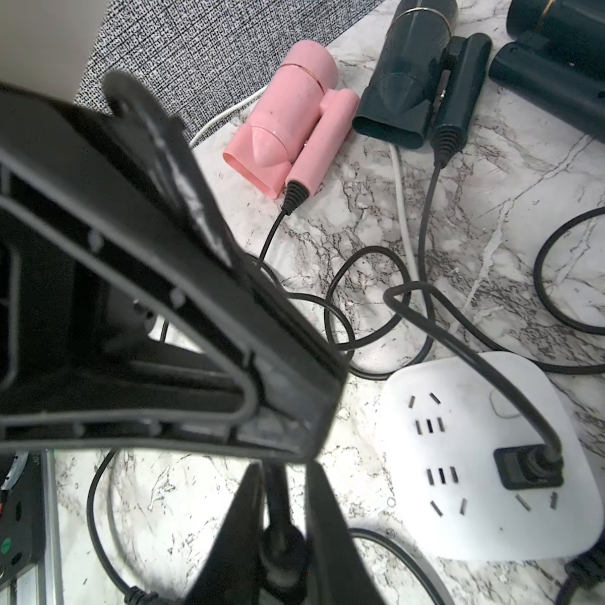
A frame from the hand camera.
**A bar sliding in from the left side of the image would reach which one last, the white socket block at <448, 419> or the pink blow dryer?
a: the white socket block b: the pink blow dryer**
a

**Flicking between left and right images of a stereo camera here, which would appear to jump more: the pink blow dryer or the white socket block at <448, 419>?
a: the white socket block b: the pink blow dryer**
a

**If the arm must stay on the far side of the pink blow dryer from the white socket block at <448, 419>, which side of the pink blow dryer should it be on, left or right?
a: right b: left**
b

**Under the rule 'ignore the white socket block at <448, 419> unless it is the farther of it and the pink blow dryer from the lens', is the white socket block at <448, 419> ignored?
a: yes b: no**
a

